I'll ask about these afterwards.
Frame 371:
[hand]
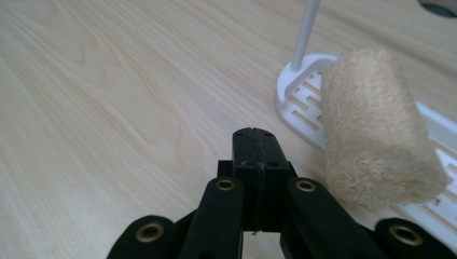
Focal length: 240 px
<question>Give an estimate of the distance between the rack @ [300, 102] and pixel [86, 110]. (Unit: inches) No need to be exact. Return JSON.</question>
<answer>{"estimate_in": 7}</answer>
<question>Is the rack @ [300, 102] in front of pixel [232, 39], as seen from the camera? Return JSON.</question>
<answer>{"estimate": true}</answer>
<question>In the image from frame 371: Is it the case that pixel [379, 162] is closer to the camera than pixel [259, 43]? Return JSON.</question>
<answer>{"estimate": true}</answer>
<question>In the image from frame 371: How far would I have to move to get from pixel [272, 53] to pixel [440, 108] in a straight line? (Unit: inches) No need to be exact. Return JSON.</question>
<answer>{"estimate_in": 5}</answer>
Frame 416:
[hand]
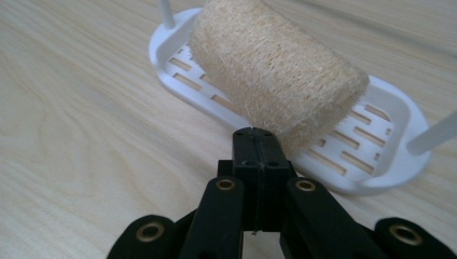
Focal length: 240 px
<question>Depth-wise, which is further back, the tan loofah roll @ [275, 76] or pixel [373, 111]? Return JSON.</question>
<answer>{"estimate": "pixel [373, 111]"}</answer>
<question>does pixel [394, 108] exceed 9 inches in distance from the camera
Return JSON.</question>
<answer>{"estimate": false}</answer>
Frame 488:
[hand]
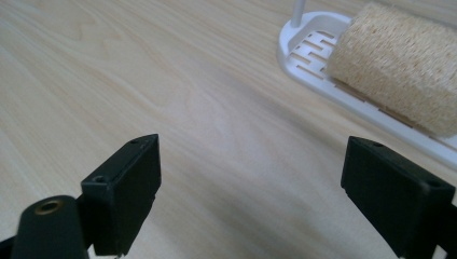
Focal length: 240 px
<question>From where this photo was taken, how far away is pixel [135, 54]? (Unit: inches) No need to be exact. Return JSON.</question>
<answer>{"estimate_in": 8}</answer>
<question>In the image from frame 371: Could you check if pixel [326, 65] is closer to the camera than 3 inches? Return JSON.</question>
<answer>{"estimate": false}</answer>
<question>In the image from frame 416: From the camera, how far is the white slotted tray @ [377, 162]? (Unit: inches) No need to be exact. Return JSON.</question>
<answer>{"estimate_in": 5}</answer>
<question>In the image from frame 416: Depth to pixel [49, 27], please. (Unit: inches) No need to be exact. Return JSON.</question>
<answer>{"estimate_in": 7}</answer>
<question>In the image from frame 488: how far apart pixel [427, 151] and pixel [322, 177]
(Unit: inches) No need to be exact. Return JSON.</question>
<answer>{"estimate_in": 3}</answer>
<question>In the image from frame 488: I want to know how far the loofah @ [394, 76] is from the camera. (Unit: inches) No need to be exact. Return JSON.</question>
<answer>{"estimate_in": 5}</answer>
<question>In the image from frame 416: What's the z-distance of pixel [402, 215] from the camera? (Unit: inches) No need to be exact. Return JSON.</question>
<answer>{"estimate_in": 4}</answer>
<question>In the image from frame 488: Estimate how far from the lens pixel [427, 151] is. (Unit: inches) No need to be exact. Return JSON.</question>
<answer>{"estimate_in": 6}</answer>
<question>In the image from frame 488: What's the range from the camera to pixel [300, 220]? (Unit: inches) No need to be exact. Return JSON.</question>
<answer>{"estimate_in": 5}</answer>
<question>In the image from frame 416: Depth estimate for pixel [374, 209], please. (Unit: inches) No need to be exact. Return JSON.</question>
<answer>{"estimate_in": 4}</answer>
